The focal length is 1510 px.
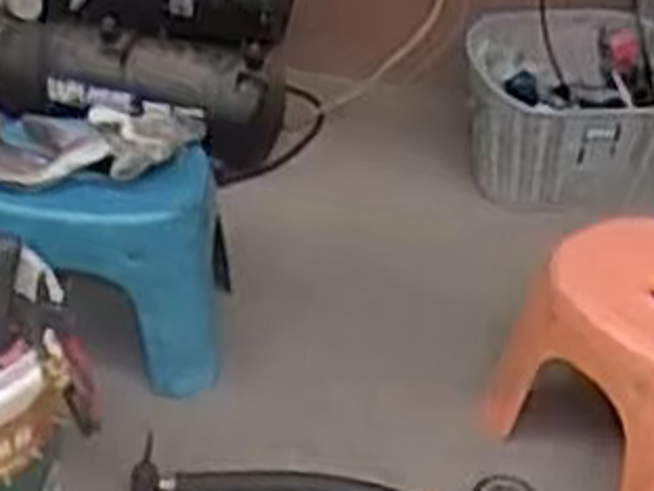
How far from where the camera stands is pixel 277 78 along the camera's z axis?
2064mm

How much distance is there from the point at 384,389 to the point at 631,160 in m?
0.491

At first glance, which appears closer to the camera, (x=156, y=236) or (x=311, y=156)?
(x=156, y=236)

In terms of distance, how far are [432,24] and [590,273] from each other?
79.5 cm

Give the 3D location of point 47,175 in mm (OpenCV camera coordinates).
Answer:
(-309, -78, 1670)

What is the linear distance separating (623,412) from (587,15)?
30.76 inches

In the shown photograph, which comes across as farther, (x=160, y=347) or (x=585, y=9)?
(x=585, y=9)

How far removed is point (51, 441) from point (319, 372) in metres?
0.448

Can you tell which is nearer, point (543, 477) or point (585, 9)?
point (543, 477)

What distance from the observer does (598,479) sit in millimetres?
1658

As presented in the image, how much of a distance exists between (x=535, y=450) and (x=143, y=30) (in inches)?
29.59

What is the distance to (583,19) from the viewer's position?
217.1 cm

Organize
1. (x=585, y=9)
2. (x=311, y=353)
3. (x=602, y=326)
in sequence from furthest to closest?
(x=585, y=9)
(x=311, y=353)
(x=602, y=326)

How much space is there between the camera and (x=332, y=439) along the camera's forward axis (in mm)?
1867

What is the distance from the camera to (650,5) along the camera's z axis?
2.453 meters

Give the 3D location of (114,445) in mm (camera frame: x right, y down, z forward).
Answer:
(-232, 218, 1653)

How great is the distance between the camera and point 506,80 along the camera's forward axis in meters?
2.095

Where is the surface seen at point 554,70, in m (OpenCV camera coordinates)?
(0.314, -0.242, 2.091)

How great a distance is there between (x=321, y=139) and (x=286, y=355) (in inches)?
19.52

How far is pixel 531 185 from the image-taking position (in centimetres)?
216.3

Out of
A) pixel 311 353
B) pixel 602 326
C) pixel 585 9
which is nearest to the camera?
pixel 602 326

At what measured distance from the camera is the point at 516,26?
2159mm

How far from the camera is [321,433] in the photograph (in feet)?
6.159
